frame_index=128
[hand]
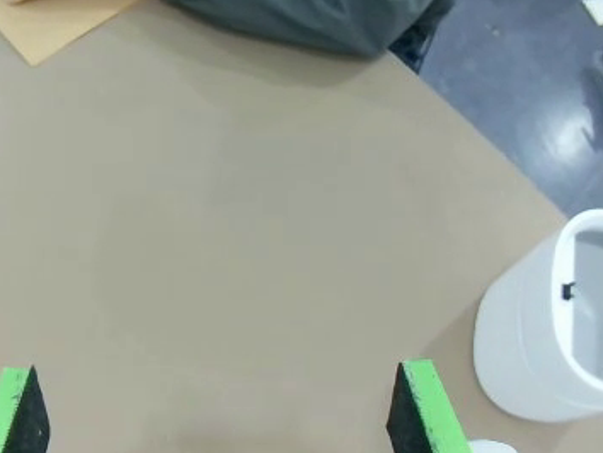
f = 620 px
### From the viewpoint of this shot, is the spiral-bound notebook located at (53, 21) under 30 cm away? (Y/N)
N

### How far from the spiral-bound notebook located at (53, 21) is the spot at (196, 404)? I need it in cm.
40.5

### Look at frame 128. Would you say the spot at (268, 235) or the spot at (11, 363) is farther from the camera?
spot at (268, 235)

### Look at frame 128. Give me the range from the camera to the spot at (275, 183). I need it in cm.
53.8

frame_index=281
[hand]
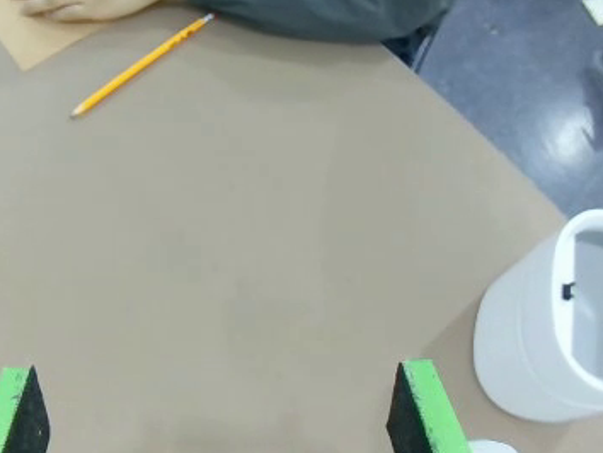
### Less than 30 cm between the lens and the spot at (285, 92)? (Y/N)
N

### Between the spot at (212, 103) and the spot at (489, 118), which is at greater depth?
spot at (489, 118)

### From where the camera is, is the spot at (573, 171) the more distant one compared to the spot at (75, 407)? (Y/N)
Y

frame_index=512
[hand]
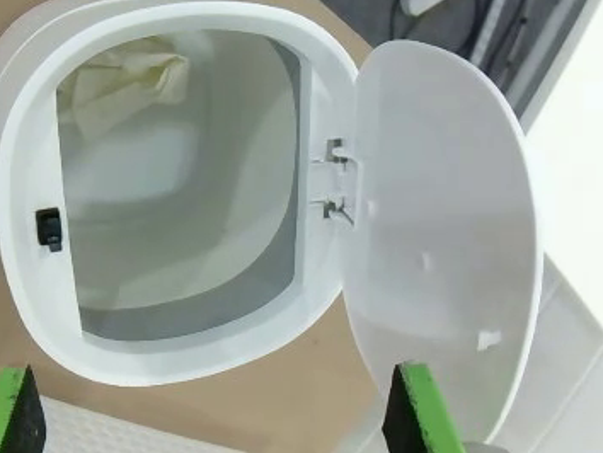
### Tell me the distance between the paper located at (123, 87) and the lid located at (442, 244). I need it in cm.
19.9

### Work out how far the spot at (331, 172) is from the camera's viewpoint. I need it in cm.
22.7

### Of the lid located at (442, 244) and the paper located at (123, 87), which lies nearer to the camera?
lid

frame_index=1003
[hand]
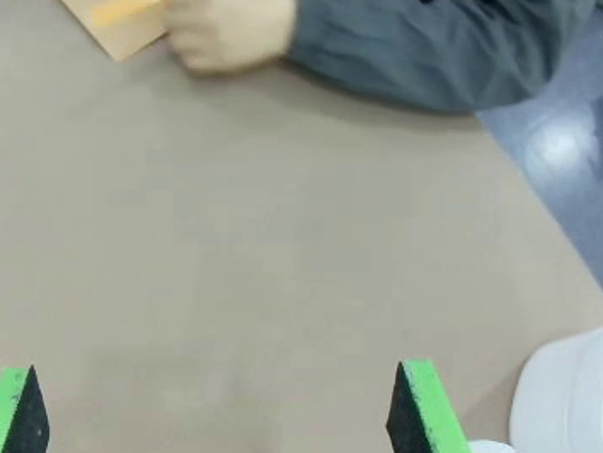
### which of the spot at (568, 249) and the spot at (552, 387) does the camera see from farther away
spot at (568, 249)

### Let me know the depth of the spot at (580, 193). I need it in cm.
174.7

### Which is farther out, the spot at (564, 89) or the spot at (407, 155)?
spot at (564, 89)

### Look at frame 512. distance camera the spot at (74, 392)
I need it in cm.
35.3

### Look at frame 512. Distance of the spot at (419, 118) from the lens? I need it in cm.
16.6

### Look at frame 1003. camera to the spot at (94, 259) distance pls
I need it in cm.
48.2

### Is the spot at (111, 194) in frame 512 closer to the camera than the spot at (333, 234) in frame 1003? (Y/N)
Y

